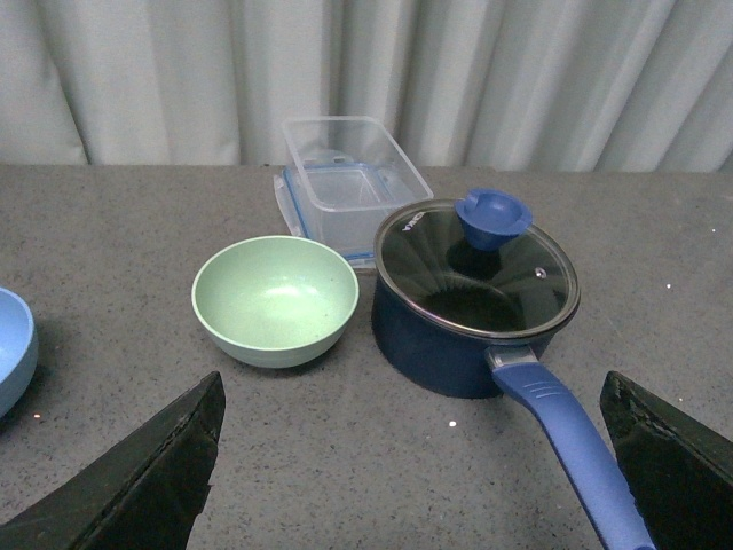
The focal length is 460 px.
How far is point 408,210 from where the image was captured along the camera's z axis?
1.342ft

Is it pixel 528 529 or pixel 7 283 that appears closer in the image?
pixel 528 529

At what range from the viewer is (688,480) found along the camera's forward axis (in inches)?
3.01

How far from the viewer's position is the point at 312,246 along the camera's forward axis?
1.372 feet

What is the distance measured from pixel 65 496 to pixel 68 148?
631 millimetres

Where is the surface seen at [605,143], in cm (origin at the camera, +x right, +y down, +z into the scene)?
(37.7, -21.7, 71.6)

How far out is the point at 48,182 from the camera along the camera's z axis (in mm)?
548

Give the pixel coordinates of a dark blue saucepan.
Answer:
[470, 303]

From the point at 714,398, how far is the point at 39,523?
511mm

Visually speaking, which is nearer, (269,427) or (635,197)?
(269,427)

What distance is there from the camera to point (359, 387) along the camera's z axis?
37.5 centimetres

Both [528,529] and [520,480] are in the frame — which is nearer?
[528,529]

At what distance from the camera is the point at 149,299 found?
0.423m

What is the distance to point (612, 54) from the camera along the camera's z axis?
2.063 feet

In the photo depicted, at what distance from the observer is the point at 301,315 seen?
0.419 m

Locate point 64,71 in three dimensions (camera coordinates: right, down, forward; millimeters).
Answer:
(-347, -240, 517)

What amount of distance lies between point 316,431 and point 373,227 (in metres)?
0.214

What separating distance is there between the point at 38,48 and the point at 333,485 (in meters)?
0.541

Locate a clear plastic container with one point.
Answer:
(351, 185)
